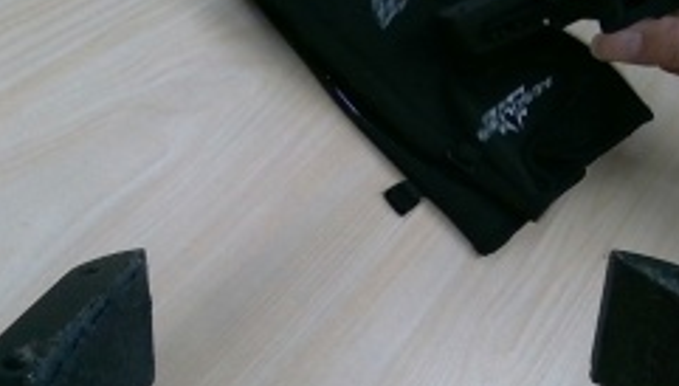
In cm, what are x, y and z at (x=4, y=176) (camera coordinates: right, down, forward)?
(-12.4, -0.6, 22.2)

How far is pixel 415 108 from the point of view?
294mm

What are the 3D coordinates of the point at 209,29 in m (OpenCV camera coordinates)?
(-0.060, -0.075, 0.289)

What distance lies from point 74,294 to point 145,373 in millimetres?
18

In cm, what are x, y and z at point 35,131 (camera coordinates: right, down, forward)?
(-11.7, -2.4, 23.5)

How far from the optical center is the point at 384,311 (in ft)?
0.815

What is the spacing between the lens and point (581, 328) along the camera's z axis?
0.912 ft

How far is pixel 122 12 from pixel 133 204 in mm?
96

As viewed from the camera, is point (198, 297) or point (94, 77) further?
point (94, 77)

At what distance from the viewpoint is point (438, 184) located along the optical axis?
28.0cm

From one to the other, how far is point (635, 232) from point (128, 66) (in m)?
0.260

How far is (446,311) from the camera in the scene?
0.847 feet

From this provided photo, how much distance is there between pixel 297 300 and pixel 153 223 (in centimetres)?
6.3

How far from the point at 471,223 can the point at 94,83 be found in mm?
172

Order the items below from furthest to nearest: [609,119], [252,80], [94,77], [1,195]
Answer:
1. [609,119]
2. [252,80]
3. [94,77]
4. [1,195]

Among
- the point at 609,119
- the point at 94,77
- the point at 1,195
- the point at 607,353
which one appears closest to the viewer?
the point at 607,353

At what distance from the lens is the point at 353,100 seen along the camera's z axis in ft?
0.960

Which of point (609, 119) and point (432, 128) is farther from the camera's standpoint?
point (609, 119)

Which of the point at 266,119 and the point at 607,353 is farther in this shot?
the point at 266,119

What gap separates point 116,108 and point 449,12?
0.146m

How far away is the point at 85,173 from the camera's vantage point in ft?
0.767

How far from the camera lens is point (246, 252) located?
9.47 inches

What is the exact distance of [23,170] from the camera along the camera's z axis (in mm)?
226
